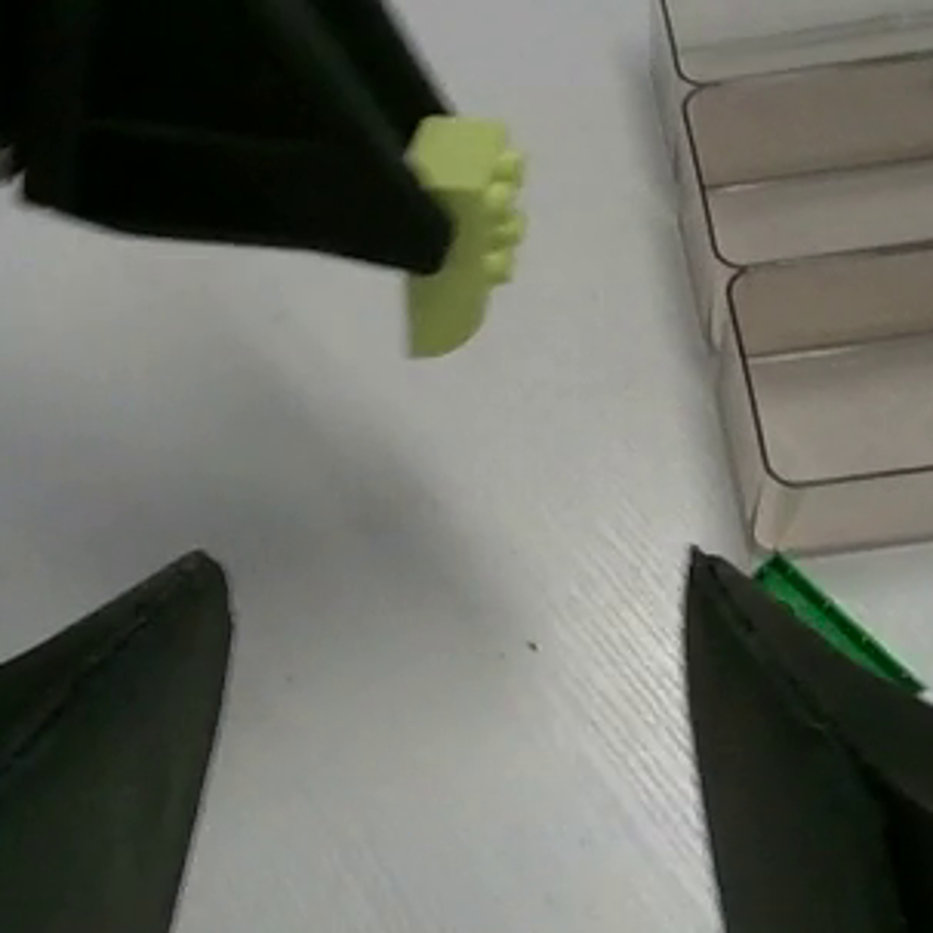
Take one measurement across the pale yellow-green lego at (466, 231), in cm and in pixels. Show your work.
Physical size ≈ 5.0 cm
Edge pixels: (466, 118), (466, 340)
Size in the image = 340 - 118 = 222 px
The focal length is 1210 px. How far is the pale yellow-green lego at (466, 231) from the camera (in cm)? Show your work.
Depth = focal length × physical size / size in the image = 1210 × 5.0 / 222 = 27.3 cm
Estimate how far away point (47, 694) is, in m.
0.10
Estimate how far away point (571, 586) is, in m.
0.41
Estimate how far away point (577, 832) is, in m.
0.38
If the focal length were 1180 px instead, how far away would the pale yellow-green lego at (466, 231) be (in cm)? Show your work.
Depth = focal length × physical size / size in the image = 1180 × 5.0 / 222 = 26.6 cm
